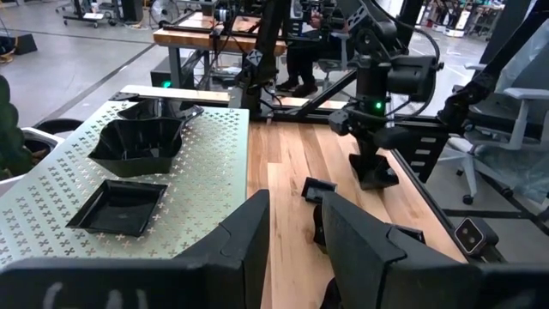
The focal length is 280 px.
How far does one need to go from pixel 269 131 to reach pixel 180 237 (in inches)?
20.20

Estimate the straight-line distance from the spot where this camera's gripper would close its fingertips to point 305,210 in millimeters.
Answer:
401

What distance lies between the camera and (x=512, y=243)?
1.552 meters

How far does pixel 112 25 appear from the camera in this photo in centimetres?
506.6

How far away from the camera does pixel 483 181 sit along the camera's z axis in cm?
204.0

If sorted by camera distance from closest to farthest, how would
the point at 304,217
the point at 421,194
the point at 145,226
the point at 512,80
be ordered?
the point at 145,226 < the point at 304,217 < the point at 421,194 < the point at 512,80

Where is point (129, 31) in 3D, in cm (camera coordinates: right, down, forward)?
(-262.2, -224.1, 491.1)

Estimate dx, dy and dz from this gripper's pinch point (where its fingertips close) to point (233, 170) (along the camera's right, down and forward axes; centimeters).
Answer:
(-6.1, -0.3, 22.3)

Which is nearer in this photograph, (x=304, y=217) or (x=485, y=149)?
(x=304, y=217)

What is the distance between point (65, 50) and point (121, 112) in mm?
4605

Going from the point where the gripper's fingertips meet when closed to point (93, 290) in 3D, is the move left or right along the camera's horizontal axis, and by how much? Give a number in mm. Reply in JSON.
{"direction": "left", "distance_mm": 33}

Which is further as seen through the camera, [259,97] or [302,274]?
[259,97]

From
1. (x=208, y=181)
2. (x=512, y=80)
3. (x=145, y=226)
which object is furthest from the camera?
(x=512, y=80)

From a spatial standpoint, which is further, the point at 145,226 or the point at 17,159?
the point at 17,159

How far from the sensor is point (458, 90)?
769 mm

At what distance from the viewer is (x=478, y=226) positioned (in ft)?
1.393

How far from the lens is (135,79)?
3.157 meters

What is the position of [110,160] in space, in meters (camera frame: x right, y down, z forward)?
(-0.169, 0.004, 0.281)

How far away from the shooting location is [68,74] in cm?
310.7

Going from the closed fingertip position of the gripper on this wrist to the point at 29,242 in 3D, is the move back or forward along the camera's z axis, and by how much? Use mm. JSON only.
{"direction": "forward", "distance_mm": 116}

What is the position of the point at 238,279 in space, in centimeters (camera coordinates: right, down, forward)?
(-0.7, 2.2, 5.0)

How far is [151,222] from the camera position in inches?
10.00

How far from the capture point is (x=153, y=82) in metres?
2.195

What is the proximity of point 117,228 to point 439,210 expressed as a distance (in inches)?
21.02

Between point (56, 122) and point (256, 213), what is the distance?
68.4 centimetres

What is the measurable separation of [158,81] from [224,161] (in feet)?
6.869

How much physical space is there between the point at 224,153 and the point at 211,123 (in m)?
0.086
